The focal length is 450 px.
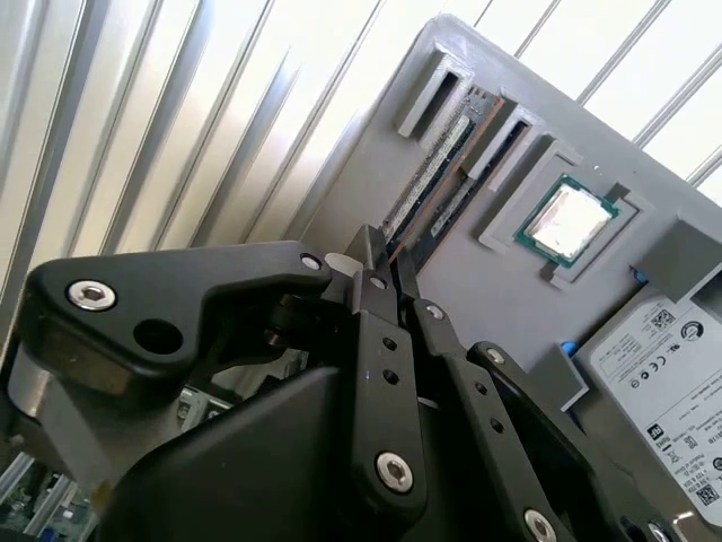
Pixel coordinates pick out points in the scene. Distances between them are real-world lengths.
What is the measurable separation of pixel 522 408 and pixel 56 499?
0.364 m

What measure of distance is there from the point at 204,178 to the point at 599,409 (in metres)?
0.239

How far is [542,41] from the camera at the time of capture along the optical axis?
0.196 metres

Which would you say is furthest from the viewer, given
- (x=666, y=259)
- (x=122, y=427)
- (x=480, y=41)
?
(x=666, y=259)

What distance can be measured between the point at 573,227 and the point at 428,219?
0.072 meters

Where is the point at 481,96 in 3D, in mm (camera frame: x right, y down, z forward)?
(37, -53, 137)

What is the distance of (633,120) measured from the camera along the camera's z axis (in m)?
0.213

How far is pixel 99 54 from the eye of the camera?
19.9cm

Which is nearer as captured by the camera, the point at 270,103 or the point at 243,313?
the point at 243,313

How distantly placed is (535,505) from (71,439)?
6.9 cm

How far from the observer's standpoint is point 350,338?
0.097 metres

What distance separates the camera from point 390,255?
15.0cm

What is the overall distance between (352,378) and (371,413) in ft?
0.033

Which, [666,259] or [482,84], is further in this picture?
[666,259]

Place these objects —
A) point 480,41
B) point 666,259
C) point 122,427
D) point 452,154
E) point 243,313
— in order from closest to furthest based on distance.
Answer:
point 122,427, point 243,313, point 452,154, point 480,41, point 666,259

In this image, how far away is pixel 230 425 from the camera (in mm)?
65

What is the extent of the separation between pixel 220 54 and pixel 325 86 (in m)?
0.049

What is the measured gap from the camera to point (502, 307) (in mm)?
255

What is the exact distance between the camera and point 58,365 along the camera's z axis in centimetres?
6.3

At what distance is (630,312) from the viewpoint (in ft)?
0.801

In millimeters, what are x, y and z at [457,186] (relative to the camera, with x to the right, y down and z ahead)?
(48, -41, 219)

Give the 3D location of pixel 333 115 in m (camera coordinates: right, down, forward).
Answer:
(-0.012, -0.073, 0.211)

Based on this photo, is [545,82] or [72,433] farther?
[545,82]
